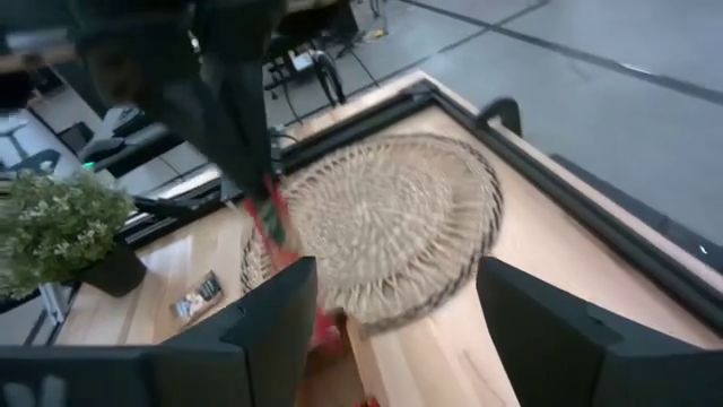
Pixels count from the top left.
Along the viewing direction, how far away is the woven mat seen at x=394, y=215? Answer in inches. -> The depth is 19.4 in.
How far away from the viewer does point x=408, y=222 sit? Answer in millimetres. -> Roughly 475 mm from the viewpoint.
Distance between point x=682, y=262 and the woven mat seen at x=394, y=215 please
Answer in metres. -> About 0.296 m, straight-line.
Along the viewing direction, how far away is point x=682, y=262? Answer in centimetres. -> It's about 30.9 cm away.
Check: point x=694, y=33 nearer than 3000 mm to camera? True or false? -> true
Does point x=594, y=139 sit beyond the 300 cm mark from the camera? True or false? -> false
